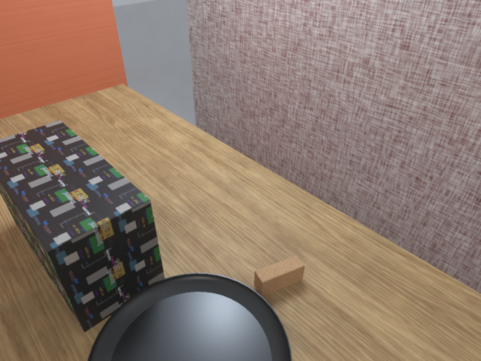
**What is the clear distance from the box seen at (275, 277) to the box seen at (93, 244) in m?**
0.110

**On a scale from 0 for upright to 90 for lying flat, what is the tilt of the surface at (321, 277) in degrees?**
90

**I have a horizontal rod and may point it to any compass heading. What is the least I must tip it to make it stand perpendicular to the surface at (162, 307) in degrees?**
90

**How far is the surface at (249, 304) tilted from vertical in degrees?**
68

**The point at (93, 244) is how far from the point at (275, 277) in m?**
0.201

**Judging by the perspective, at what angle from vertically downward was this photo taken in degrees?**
53

